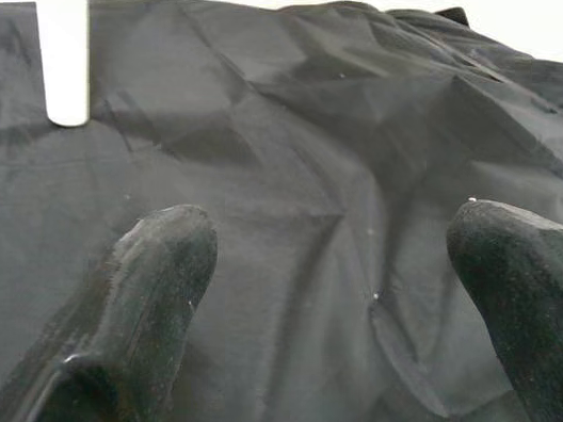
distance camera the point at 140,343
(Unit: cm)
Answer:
Roughly 6.6 centimetres.
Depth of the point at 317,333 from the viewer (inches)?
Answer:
Roughly 6.1 inches.
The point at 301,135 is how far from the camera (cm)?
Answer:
Roughly 24.6 centimetres.
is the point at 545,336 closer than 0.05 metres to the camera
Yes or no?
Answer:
No.
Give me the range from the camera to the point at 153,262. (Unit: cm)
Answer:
Roughly 7.4 centimetres.
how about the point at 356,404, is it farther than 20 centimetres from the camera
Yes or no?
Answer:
No.
